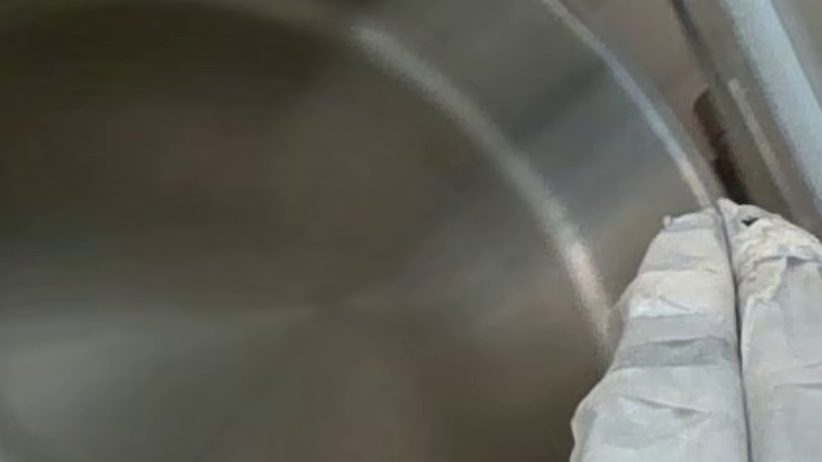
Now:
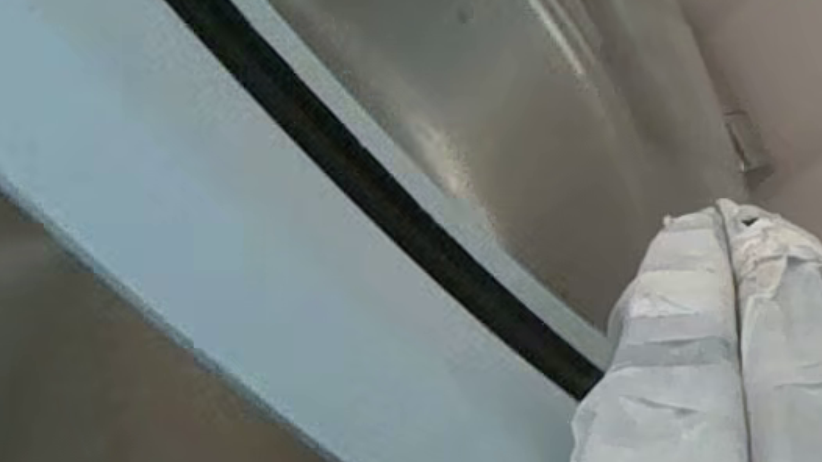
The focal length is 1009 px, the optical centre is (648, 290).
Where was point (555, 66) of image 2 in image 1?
[673, 182]
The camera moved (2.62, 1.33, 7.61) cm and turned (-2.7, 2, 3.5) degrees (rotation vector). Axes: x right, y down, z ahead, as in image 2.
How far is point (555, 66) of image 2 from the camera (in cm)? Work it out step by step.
Match in image 1: (673, 182)
Lens distortion: small
With the camera's turn undone = (673, 182) rotated by (2.7, -2, -3.5) degrees = (630, 133)
Parallax in x = 630 - 555 = 75 px
Pixels from centre = 630 - 648 = -18 px
Depth = (focal length * move right - pixels from centre * move ahead) / parallax = (1009 * 2.62 - (-18) * 7.61) / 75 = (2643.58 - (-136.98)) / 75 = 2780.56 / 75 = 37.1 cm
